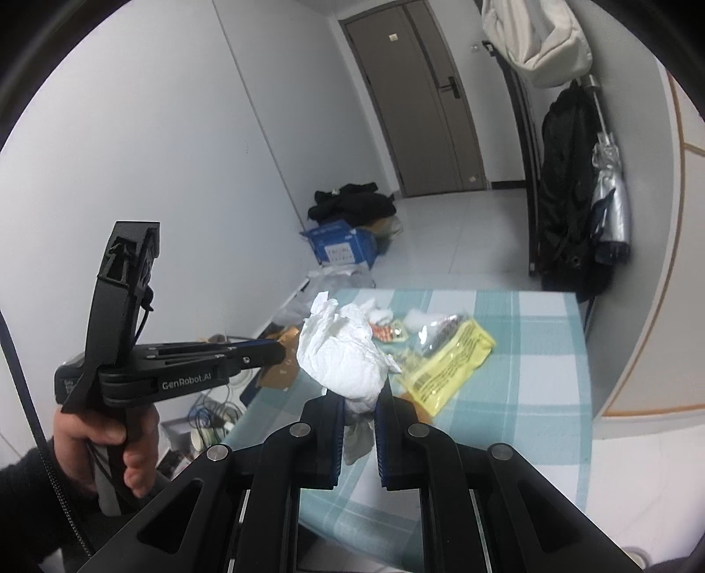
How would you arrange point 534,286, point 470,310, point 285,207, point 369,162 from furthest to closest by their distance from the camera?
1. point 369,162
2. point 285,207
3. point 534,286
4. point 470,310

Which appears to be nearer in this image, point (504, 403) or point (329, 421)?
point (329, 421)

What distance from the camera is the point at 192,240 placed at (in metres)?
0.871

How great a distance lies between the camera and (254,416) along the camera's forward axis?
0.345 m

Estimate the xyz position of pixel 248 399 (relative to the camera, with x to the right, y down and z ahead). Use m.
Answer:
(-0.318, 0.268, 0.708)

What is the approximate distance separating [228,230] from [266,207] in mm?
248

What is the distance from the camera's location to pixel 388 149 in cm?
218.2

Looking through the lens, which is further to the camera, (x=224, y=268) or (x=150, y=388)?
(x=224, y=268)

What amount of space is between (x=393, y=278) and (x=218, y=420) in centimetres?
100.0

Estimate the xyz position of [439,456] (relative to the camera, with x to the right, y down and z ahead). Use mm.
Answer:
(22, 42, 65)

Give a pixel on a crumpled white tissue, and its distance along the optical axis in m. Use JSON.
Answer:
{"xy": [344, 348], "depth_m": 0.113}

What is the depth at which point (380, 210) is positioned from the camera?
4.695 feet

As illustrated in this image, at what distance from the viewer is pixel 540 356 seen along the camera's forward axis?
0.888 ft

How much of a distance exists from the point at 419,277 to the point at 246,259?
2.612 ft

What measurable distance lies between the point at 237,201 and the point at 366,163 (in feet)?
4.434

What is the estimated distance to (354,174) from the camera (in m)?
1.861

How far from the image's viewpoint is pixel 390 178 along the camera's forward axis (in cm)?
234.9

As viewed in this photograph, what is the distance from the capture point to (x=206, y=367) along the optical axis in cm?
13.0

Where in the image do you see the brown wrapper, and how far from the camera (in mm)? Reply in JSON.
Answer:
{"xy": [280, 376], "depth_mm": 194}
